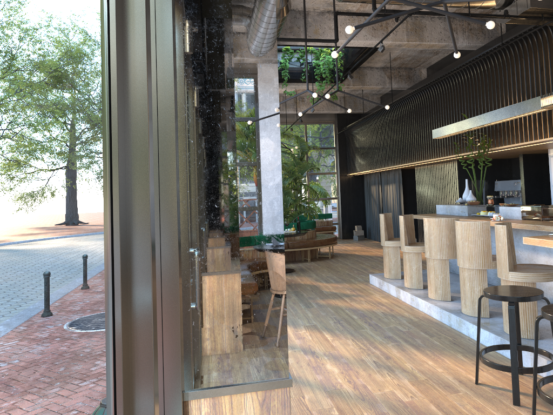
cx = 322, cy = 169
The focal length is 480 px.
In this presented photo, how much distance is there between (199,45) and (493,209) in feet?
17.8

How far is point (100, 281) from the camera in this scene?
782 mm

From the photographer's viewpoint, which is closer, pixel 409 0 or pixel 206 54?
pixel 206 54

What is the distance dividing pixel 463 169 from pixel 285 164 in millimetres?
3915

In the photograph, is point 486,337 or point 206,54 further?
point 486,337

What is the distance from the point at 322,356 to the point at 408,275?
8.07ft

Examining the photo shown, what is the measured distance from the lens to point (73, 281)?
0.63m

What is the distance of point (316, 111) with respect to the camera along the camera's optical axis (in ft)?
47.9

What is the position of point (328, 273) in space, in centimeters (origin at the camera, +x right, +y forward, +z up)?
(11, 880, -192)

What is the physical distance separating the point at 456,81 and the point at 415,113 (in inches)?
72.2

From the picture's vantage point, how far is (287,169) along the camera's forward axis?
11757mm

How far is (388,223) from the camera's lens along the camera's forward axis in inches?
299

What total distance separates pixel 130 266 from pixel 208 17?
3.76ft

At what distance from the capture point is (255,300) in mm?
1777

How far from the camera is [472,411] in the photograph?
313 cm

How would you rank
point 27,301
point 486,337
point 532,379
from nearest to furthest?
point 27,301 → point 532,379 → point 486,337

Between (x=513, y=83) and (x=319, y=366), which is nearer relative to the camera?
(x=319, y=366)

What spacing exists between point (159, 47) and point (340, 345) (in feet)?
12.1

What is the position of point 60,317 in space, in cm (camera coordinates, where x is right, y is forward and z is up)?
(-31, 58, -18)

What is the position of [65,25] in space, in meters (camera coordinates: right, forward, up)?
(-0.34, 0.63, 0.19)

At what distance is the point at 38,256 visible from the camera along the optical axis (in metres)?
0.51

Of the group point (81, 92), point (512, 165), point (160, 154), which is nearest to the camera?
point (81, 92)

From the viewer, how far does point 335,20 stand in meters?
5.84
